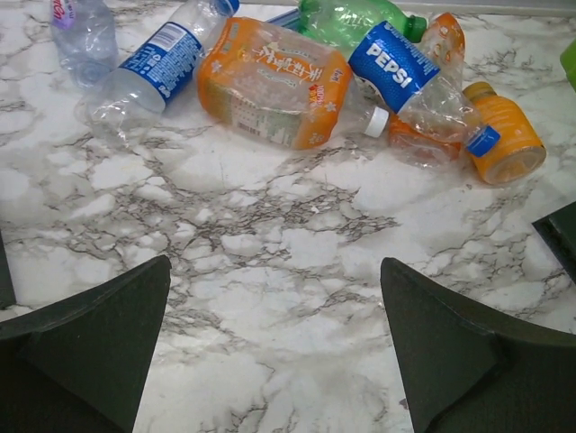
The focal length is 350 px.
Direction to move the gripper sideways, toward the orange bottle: right.
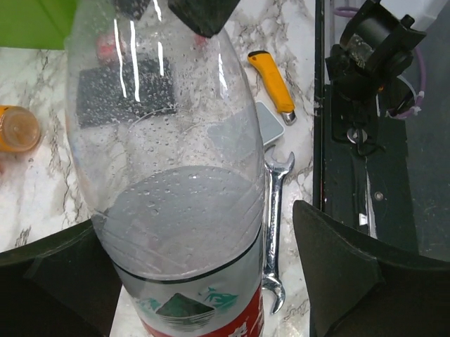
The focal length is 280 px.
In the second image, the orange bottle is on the left.
